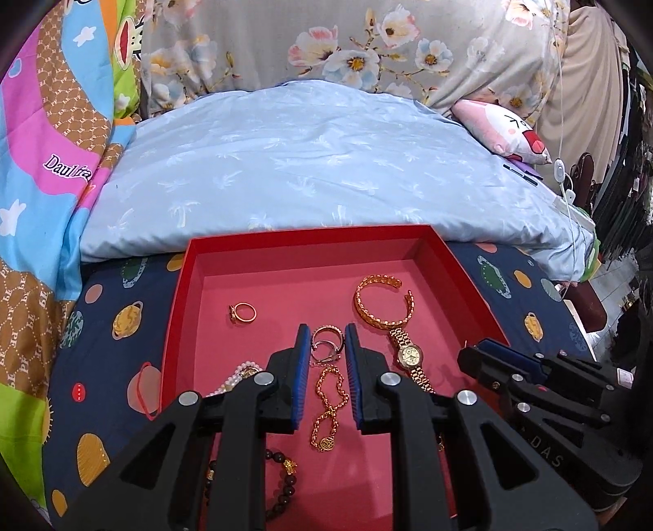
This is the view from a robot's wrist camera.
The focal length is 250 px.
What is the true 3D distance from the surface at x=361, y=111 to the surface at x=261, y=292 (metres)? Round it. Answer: 0.71 metres.
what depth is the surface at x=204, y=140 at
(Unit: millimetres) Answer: 408 millimetres.
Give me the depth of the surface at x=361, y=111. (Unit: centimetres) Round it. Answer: 69 centimetres.
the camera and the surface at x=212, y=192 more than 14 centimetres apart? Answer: Yes.
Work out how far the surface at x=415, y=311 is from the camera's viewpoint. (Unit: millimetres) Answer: 228 millimetres.
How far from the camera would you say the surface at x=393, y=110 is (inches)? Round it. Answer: 30 inches.
